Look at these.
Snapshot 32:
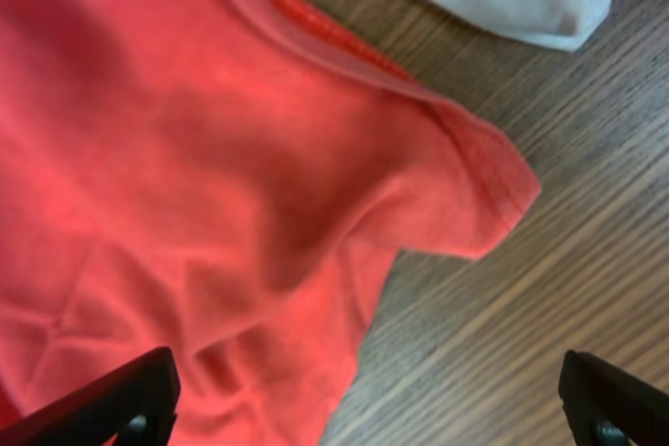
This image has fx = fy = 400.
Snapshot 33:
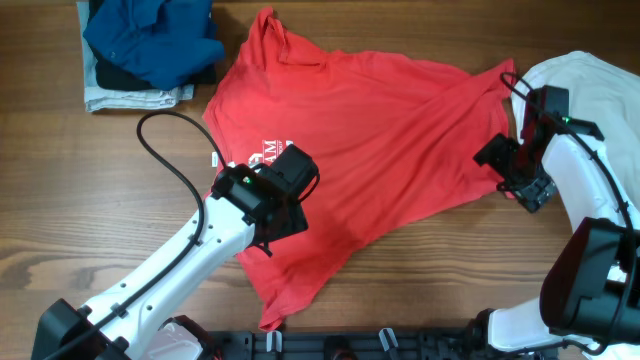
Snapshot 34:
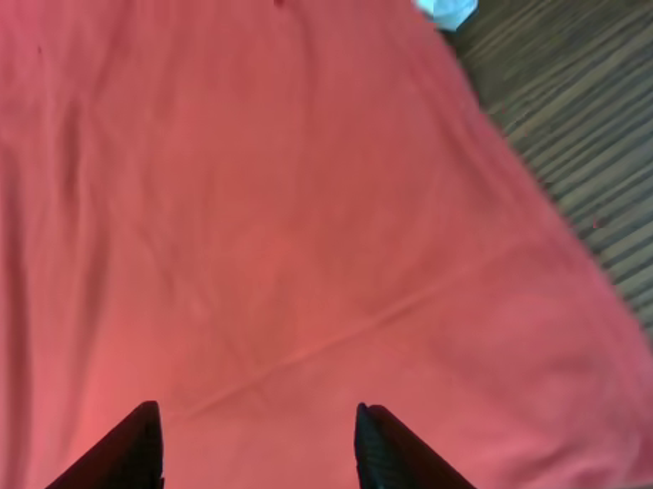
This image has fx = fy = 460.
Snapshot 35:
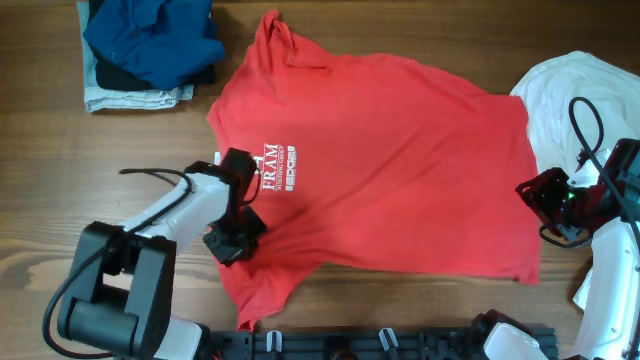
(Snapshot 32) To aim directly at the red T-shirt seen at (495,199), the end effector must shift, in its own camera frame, up.
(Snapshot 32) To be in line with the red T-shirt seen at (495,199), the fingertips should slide 39 mm right.
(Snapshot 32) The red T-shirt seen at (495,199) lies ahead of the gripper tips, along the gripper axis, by 55 mm.
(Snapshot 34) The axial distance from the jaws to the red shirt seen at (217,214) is 159 mm.
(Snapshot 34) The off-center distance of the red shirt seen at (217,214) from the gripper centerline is 28 mm left.
